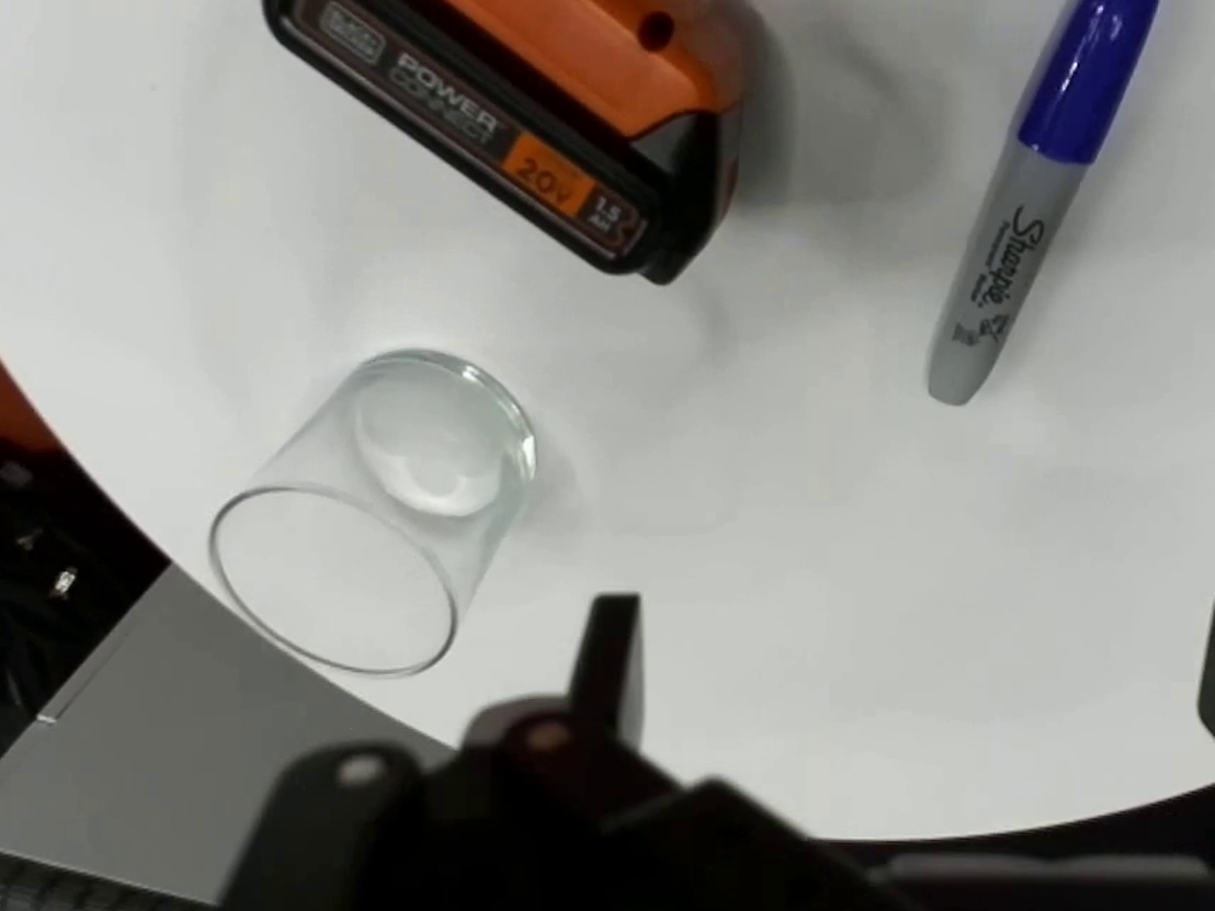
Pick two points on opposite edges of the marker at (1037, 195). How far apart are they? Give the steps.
Actual span ≈ 2.2 cm
Edge pixels: (993, 176), (1066, 208)
Span in pixels = √((1066 - 993)² + (208 - 176)²) = 80 px
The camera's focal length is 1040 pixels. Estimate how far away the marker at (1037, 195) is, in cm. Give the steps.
Distance from the camera = focal length × actual span / span in pixels = 1040 × 2.2 / 80 = 28.6 cm
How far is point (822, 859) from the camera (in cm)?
8.9
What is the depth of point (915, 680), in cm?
44.0
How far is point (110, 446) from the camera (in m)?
0.425
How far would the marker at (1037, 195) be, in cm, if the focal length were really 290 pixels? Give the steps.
Distance from the camera = focal length × actual span / span in pixels = 290 × 2.2 / 80 = 8.0 cm
